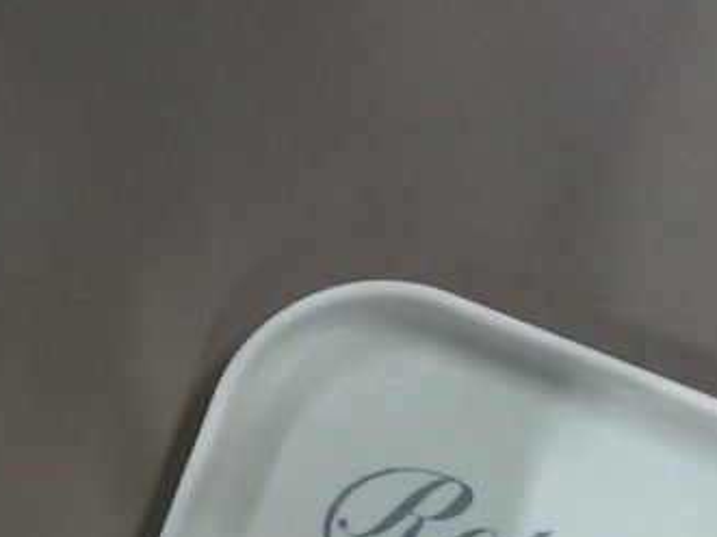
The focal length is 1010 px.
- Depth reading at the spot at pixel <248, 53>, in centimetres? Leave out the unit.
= 20.3
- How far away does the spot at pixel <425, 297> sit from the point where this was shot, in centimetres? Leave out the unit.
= 19.3
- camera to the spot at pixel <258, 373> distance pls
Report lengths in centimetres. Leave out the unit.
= 19.7
